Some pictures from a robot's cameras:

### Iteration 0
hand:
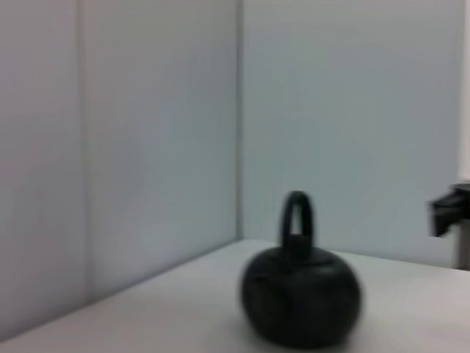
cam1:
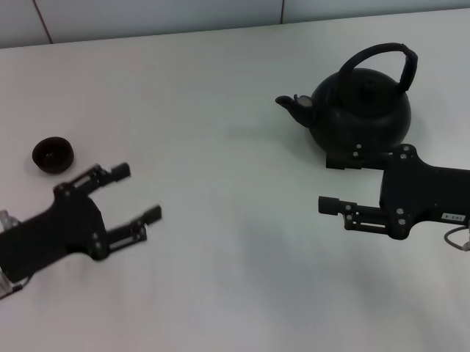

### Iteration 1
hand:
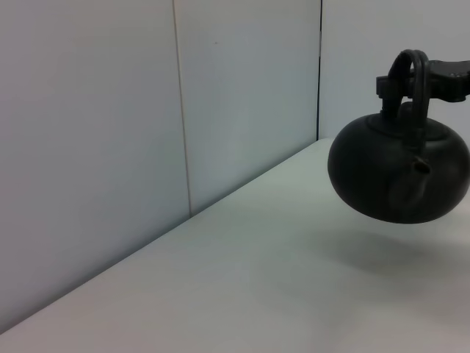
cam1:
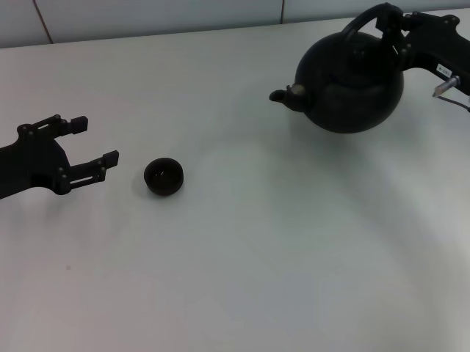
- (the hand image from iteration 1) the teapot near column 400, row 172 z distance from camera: 0.356 metres.
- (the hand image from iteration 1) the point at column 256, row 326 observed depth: 0.380 metres.
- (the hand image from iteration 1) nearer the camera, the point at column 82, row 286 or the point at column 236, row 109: The point at column 82, row 286.
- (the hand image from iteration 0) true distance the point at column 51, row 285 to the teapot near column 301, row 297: 0.297 metres.
